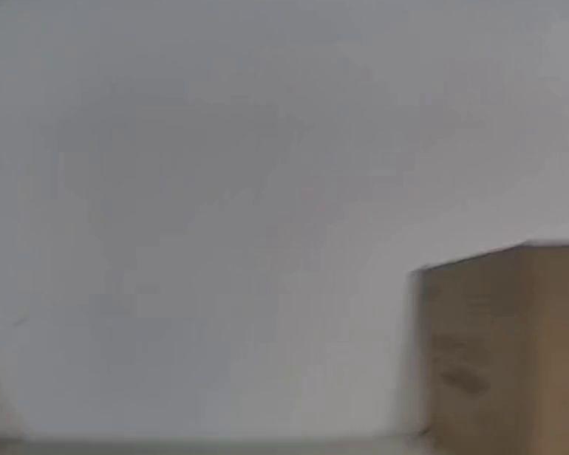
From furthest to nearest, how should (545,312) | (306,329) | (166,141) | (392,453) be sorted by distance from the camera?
(166,141)
(306,329)
(392,453)
(545,312)

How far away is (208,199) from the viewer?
4.077ft

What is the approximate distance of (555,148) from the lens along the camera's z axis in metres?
1.294

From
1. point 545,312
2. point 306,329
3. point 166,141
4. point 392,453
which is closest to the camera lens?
point 545,312

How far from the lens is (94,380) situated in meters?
1.139

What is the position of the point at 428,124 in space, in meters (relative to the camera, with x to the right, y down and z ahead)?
(0.460, -0.342, 1.297)

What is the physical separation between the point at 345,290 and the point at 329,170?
1.183 feet

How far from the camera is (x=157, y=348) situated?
116.0 centimetres

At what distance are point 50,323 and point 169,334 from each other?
1.322 ft

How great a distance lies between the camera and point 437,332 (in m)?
1.044

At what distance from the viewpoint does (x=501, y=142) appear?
129.1cm

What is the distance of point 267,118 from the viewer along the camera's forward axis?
129.4 centimetres

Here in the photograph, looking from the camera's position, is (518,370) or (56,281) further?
(56,281)

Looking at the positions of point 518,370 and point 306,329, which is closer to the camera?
point 518,370

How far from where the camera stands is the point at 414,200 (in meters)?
1.247

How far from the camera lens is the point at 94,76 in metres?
1.325

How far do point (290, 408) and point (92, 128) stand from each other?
1.088 meters

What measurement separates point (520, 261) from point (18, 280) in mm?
1380

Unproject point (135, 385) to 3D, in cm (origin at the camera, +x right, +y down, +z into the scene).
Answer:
(-44.7, 46.0, 113.9)

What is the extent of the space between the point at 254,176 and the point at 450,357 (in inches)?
29.51

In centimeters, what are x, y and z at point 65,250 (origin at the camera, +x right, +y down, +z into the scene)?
(-68.8, 5.5, 120.9)

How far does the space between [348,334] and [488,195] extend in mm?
637

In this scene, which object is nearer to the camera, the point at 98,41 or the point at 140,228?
the point at 140,228
